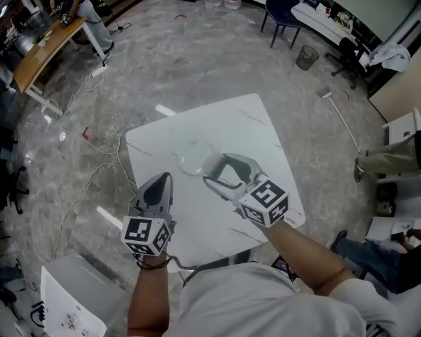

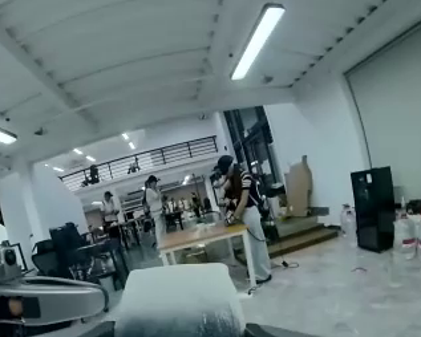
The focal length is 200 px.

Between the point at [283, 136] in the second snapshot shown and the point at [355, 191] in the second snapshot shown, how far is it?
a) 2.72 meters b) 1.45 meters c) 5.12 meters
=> a
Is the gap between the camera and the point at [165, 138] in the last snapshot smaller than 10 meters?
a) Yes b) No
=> a
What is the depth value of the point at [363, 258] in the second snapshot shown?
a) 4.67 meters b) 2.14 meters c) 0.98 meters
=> b
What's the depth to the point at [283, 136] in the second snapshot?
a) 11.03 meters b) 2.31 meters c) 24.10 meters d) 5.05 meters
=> d
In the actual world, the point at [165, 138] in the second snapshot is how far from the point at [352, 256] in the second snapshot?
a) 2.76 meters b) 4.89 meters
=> b
